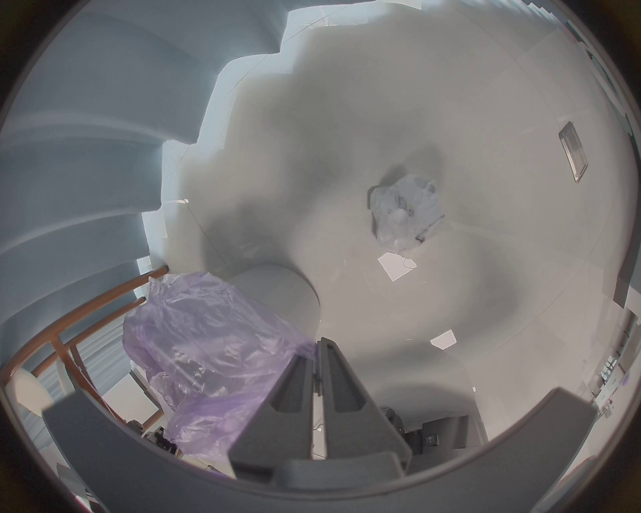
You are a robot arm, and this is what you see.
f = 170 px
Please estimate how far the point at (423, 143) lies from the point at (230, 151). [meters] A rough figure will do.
0.33 m

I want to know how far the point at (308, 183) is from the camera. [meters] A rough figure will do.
0.26 m

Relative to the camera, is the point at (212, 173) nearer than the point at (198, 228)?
Yes

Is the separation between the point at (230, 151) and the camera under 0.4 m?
Yes

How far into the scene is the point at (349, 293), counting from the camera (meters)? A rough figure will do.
0.30 m

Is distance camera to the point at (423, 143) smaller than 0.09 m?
No

